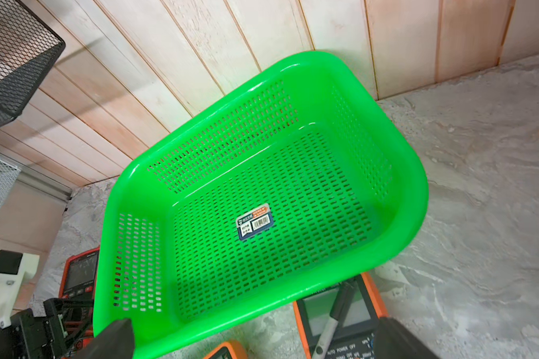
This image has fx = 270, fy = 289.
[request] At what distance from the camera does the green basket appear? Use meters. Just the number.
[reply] 0.211
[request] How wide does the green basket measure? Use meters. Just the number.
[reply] 0.372
